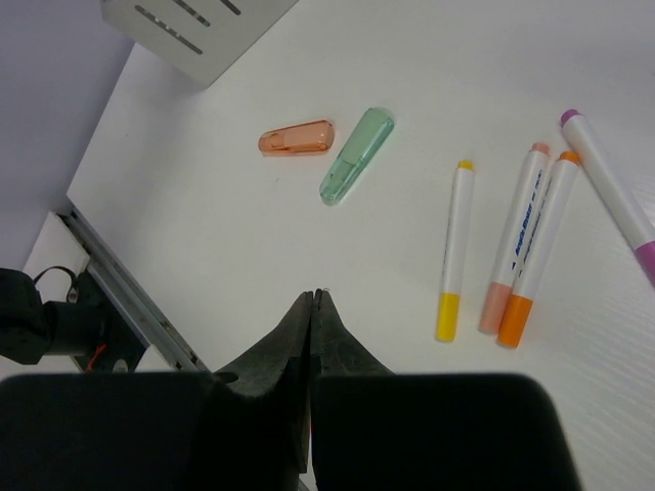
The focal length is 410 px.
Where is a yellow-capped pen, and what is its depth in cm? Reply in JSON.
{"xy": [463, 184], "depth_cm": 27.4}
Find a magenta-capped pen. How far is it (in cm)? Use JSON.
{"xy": [630, 219], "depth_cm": 21.4}
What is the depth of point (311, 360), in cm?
8.5
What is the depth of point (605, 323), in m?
0.216
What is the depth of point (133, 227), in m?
0.517
